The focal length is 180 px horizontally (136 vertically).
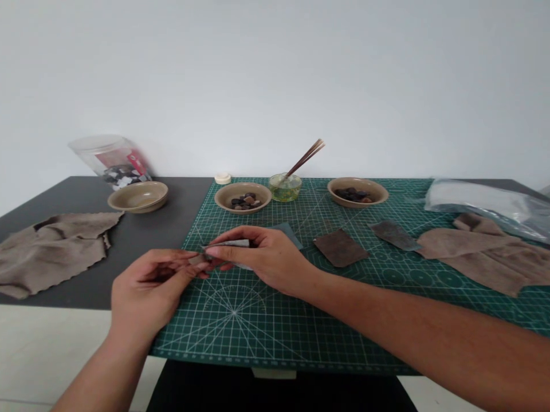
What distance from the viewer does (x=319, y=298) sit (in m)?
0.189

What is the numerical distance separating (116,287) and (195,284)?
3.96 inches

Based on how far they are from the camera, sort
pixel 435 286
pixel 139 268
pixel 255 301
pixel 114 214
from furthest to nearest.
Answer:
pixel 114 214
pixel 435 286
pixel 255 301
pixel 139 268

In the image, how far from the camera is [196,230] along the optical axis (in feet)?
1.062

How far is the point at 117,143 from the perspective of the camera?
0.344 meters

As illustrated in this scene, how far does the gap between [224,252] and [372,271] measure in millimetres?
221

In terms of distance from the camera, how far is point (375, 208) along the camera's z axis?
39.9 centimetres

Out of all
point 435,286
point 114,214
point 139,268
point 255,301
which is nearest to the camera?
point 139,268

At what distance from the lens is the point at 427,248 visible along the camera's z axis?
30.3 cm

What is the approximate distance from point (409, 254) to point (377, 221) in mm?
88

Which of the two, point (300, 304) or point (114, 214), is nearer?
point (300, 304)

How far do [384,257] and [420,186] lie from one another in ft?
1.008

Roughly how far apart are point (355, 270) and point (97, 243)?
1.410 ft

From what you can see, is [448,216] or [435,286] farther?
[448,216]

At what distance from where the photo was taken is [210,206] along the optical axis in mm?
381

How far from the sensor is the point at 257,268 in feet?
0.628

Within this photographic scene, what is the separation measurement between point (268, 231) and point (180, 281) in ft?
0.399

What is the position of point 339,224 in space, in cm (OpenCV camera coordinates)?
(12.1, 4.6, 35.7)

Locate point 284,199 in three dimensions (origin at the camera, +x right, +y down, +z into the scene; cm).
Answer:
(1.7, -1.9, 39.2)

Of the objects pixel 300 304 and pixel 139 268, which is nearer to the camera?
pixel 139 268

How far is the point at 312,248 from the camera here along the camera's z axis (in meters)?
0.306

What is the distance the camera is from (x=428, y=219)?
0.381 meters

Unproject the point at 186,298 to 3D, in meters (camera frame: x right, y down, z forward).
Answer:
(-0.121, 0.167, 0.228)
